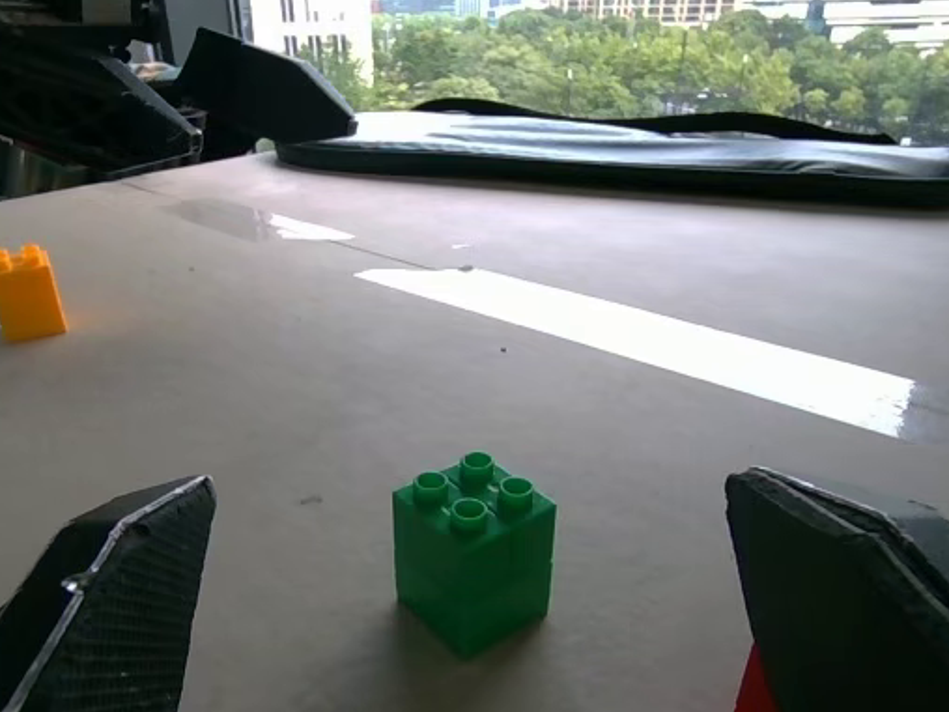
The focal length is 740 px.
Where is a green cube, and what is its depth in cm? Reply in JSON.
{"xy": [473, 552], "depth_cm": 18.0}
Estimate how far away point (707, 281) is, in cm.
41.2
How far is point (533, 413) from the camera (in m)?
0.30
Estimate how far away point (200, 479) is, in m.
0.10
